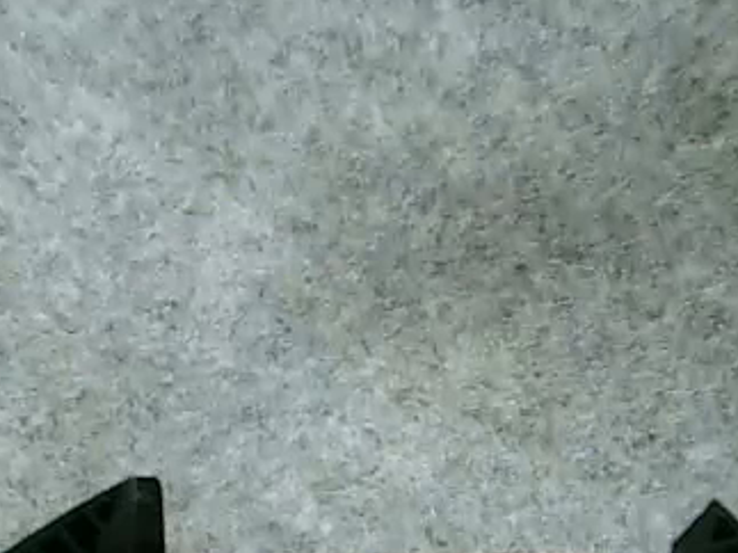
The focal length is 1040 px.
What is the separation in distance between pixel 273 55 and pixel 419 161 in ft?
0.106

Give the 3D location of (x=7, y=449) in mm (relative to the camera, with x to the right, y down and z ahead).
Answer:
(-71, 34, 198)

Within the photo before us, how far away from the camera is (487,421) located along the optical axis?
21.4 cm

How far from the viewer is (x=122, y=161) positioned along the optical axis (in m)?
0.177

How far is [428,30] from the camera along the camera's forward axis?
17.8 centimetres

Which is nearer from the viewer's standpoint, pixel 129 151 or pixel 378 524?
pixel 129 151

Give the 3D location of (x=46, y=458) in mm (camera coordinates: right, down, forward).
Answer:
(-64, 36, 201)

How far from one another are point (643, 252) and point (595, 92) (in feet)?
0.109

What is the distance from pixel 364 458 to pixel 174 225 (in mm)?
64

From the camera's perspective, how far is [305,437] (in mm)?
208

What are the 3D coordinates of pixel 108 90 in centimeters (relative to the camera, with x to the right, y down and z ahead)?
(-4.3, -3.1, 17.2)

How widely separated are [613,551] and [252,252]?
10.9cm

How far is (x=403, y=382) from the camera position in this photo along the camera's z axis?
0.678ft

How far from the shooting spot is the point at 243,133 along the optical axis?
0.587ft

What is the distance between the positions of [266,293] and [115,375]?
1.33 inches

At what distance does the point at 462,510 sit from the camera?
0.224 metres

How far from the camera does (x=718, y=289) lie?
0.210 meters

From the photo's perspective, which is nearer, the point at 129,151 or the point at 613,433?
the point at 129,151

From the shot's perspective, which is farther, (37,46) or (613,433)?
(613,433)

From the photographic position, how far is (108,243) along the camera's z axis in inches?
7.20

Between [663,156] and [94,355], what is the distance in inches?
4.28
